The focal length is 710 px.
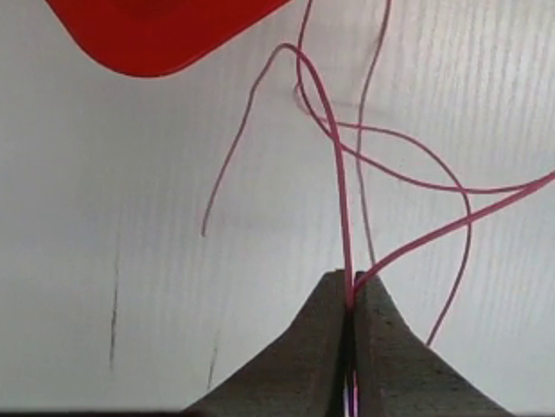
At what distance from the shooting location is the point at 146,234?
0.913ft

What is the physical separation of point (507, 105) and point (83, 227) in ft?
0.549

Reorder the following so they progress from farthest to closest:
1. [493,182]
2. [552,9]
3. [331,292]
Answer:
1. [493,182]
2. [552,9]
3. [331,292]

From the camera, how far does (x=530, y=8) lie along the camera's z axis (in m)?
0.247

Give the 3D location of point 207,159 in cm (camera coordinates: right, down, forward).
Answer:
(-2.6, -1.8, 26.8)

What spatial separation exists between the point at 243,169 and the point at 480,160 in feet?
0.298

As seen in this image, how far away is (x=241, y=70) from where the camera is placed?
25.7cm

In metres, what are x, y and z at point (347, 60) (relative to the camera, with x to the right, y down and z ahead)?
(0.026, -0.054, 0.254)

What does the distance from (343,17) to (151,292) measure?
13.0cm

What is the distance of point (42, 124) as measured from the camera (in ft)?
0.870

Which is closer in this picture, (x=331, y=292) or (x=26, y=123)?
(x=331, y=292)

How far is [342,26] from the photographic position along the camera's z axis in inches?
9.87

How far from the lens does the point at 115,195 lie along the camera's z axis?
27.3 centimetres

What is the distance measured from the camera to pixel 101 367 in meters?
0.298

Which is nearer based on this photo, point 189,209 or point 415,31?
point 415,31

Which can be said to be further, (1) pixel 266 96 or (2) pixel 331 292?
(1) pixel 266 96

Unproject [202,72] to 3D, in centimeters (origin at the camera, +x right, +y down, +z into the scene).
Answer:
(-2.7, -4.9, 25.8)

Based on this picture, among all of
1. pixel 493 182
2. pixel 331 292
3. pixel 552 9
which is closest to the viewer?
pixel 331 292

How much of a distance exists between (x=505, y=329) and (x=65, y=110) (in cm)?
19.4

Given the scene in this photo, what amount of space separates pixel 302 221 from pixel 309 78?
0.056 meters

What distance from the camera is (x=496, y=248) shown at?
27.7cm

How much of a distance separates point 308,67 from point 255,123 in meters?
0.028

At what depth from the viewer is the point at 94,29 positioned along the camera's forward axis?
0.176 metres
